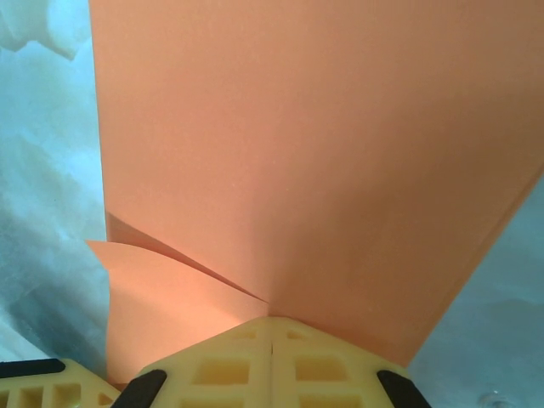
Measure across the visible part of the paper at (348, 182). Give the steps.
True span ~ 10.7 cm
Endpoints: (104, 182), (535, 182)
Span in the image = 535 - 104 = 431 px
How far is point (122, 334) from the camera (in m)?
0.132
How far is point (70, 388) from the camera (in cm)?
13.5
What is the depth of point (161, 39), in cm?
7.7
